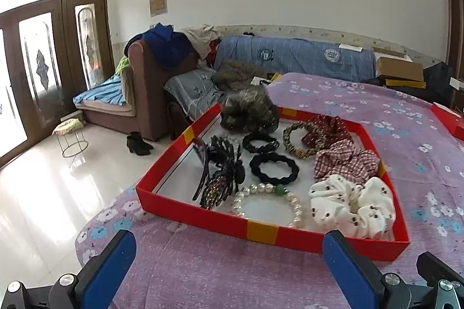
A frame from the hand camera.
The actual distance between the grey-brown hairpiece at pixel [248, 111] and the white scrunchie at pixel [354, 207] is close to 0.195 meters.
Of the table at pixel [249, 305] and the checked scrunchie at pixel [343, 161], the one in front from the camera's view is the table.
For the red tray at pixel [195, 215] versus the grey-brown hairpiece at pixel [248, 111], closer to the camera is the red tray.
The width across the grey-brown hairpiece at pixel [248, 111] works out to 0.081 meters.
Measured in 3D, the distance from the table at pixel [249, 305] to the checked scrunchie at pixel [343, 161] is 0.194 meters.
